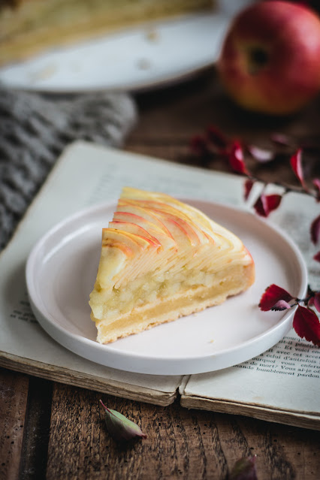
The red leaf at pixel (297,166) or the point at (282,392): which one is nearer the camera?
Looks like the point at (282,392).

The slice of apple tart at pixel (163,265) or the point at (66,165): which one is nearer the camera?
Looks like the slice of apple tart at pixel (163,265).

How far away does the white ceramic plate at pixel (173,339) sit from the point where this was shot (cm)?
I'd estimate 43.0 cm.

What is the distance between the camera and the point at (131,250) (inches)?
That's 16.8 in.

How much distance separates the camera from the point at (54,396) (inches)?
16.5 in or so.

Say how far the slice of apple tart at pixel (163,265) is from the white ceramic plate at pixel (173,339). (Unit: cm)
About 4.1 cm apart.

